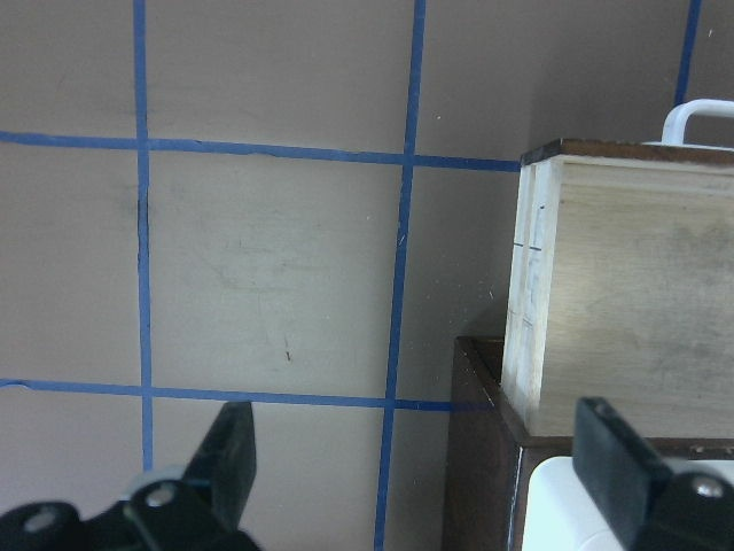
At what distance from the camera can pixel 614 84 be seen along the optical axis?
0.477 metres

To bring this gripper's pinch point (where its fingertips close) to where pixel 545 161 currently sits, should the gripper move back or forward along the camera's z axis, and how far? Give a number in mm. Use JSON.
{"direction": "forward", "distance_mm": 178}

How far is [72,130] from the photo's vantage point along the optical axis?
0.475m

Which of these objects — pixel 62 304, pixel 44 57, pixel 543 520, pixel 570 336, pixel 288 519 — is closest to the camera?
pixel 543 520

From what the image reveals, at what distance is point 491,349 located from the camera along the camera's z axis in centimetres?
48.7

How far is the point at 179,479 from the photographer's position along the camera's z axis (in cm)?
10.6

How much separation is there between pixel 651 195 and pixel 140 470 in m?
0.527

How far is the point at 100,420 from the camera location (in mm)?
528

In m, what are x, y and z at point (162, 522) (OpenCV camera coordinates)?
(-0.036, 0.042, 0.090)

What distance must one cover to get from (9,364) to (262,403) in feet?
0.804

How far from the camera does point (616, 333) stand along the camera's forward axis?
39.0 cm

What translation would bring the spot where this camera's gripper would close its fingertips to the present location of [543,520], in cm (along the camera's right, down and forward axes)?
(7.9, 9.6, 13.2)

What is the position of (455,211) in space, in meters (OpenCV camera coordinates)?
(0.074, -0.058, 0.495)

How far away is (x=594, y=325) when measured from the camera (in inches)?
15.34

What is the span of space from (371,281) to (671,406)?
0.266m

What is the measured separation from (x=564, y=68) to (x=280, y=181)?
27.2 centimetres

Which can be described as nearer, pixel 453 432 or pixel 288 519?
pixel 453 432

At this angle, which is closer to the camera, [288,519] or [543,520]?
[543,520]

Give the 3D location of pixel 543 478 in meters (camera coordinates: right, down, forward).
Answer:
(0.094, 0.115, 0.302)

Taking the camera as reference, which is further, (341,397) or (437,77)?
(341,397)

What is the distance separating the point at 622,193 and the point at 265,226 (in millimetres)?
299

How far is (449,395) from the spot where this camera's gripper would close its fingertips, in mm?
384

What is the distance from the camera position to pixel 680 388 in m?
0.395

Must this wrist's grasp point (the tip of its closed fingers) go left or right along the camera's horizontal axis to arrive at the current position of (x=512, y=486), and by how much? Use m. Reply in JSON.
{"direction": "right", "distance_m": 0.070}

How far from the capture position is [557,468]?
30.2 centimetres

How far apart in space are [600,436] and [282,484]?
1.571 ft

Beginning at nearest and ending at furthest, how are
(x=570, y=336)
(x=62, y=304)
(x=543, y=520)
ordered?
(x=543, y=520), (x=570, y=336), (x=62, y=304)
